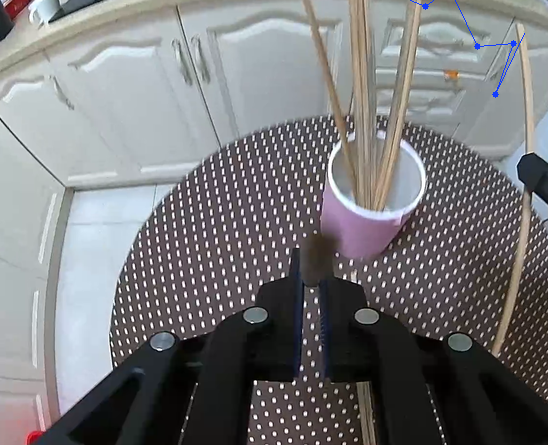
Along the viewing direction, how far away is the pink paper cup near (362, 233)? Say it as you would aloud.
two hundred thirty-six millimetres
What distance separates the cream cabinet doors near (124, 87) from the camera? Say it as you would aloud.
six hundred fifty-seven millimetres
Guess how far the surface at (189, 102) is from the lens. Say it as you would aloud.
seven hundred thirty-two millimetres
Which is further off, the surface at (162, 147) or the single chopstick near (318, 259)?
the surface at (162, 147)
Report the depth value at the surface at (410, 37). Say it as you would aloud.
one hundred seventy-eight millimetres
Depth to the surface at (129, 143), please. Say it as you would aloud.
eight hundred seventy-eight millimetres
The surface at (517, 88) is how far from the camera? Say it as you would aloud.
six hundred thirty-three millimetres
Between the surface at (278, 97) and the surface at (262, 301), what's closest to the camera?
the surface at (262, 301)
